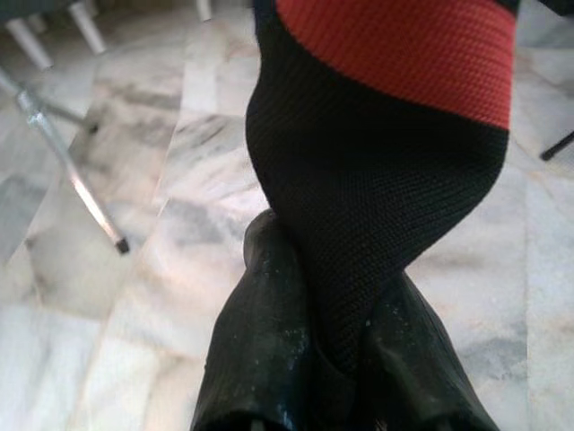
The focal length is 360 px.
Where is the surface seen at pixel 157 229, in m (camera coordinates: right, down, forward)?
(-0.320, 0.029, 0.876)

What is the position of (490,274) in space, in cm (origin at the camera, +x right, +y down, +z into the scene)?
(44.7, 12.5, 78.7)

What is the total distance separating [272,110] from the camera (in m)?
0.065

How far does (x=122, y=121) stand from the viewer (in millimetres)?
1066

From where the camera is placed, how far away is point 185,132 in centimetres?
102.5

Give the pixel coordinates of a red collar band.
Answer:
(395, 49)

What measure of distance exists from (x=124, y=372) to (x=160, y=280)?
198 millimetres

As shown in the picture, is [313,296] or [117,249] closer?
[313,296]

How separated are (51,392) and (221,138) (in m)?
0.706

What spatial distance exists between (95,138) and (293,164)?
1.144m

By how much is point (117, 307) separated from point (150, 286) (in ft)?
0.272

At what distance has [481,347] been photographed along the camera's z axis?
2.332 feet

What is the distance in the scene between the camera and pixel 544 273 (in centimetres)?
78.2

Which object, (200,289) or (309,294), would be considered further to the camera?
(200,289)

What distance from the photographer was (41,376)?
73.9cm

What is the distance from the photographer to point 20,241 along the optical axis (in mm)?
883

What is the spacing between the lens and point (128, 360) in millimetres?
740

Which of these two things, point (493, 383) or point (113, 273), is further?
point (113, 273)
